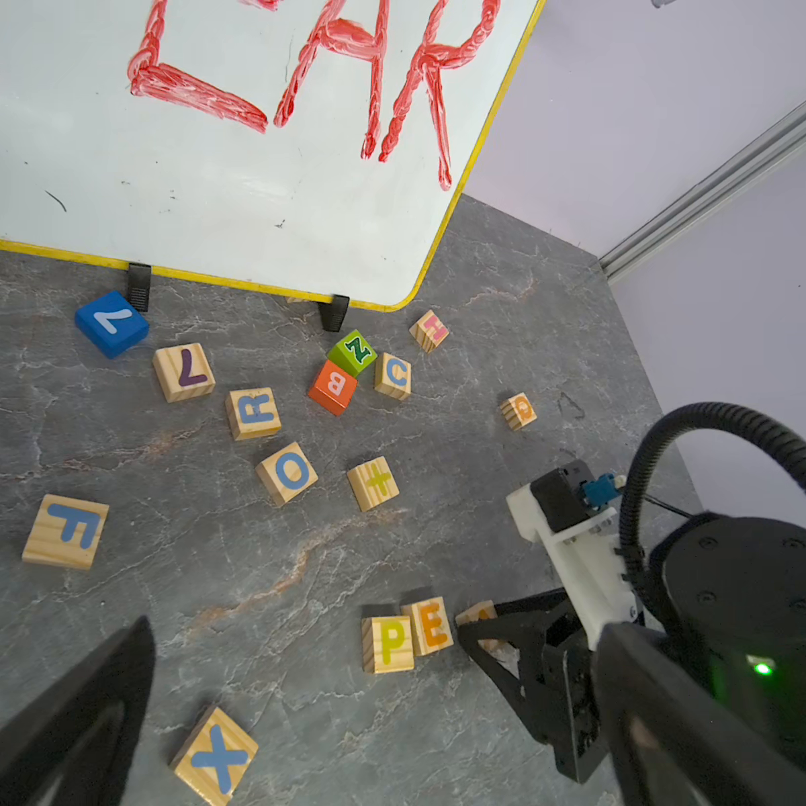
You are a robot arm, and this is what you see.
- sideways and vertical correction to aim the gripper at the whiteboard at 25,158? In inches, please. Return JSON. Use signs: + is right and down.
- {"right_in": -7.2, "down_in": -3.4}
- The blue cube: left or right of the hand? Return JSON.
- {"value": "left"}
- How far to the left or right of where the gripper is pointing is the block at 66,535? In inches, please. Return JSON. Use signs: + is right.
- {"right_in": -5.9}
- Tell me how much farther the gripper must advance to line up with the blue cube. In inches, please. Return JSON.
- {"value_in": 8.3}
